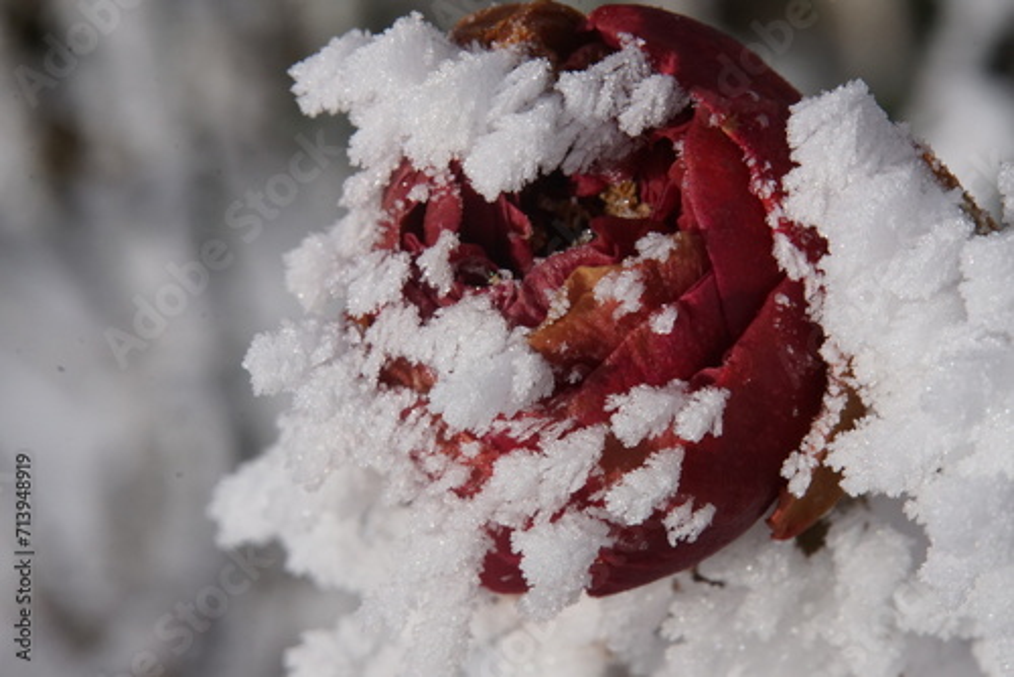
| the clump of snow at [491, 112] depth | 13.0 cm. |
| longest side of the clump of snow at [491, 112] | 3.0 cm. |
